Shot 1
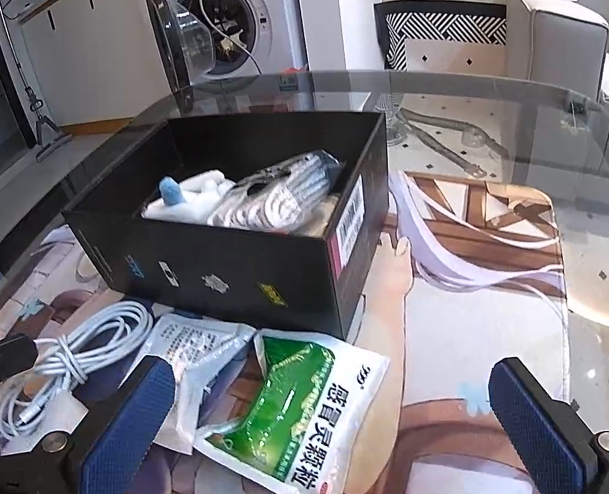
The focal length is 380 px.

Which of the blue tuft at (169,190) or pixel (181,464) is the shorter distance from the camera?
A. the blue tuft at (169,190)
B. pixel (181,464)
B. pixel (181,464)

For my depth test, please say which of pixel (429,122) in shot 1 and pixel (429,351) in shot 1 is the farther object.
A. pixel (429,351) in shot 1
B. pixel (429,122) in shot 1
B. pixel (429,122) in shot 1

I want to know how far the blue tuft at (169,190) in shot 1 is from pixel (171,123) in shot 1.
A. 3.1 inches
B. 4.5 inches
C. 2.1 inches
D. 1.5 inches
B. 4.5 inches

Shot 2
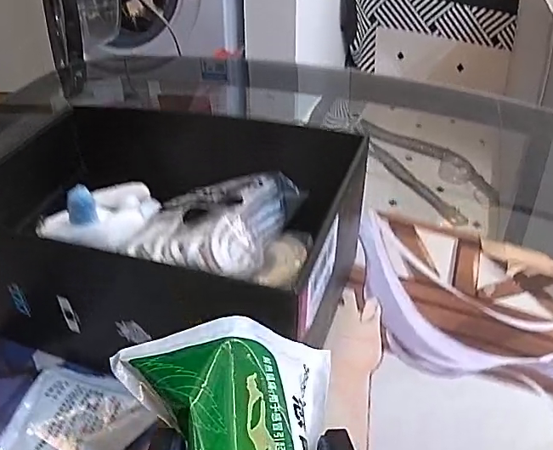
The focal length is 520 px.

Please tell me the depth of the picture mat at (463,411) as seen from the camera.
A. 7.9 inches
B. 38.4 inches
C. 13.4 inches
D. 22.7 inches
A. 7.9 inches

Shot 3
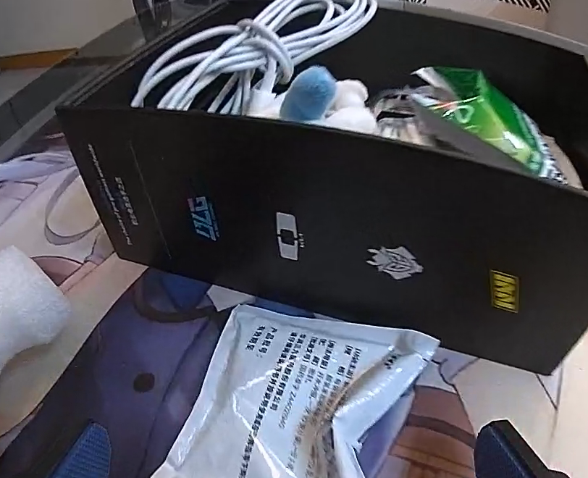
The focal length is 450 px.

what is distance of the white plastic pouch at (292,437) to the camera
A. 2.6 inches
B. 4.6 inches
B. 4.6 inches

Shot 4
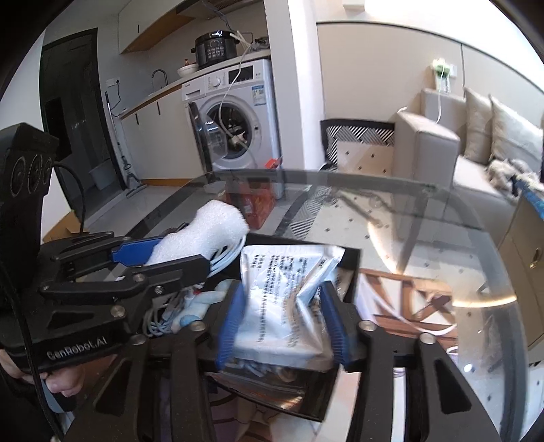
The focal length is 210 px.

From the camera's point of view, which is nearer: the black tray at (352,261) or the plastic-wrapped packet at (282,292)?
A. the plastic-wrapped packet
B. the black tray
A. the plastic-wrapped packet

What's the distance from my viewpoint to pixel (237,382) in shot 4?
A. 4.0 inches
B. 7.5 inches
A. 4.0 inches

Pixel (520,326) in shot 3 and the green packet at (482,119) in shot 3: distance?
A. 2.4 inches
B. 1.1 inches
A. 2.4 inches

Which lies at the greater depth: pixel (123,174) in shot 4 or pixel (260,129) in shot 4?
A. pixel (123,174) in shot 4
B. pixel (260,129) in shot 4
A. pixel (123,174) in shot 4

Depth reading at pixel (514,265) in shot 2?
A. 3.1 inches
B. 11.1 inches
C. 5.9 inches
B. 11.1 inches

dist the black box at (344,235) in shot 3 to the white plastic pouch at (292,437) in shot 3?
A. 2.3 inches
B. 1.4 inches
A. 2.3 inches

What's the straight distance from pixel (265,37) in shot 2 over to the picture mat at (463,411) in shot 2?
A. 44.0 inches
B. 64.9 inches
A. 44.0 inches

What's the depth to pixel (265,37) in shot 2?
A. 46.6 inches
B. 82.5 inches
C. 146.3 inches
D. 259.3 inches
A. 46.6 inches

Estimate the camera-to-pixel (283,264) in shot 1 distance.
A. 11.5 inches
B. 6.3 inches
B. 6.3 inches

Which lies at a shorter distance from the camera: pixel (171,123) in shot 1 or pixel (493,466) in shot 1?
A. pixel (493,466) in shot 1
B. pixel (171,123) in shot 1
A. pixel (493,466) in shot 1

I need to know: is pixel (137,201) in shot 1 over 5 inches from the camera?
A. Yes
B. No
A. Yes

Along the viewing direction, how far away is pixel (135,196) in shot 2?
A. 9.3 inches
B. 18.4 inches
A. 9.3 inches

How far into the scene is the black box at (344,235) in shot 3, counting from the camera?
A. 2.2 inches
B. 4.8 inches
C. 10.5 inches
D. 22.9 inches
B. 4.8 inches

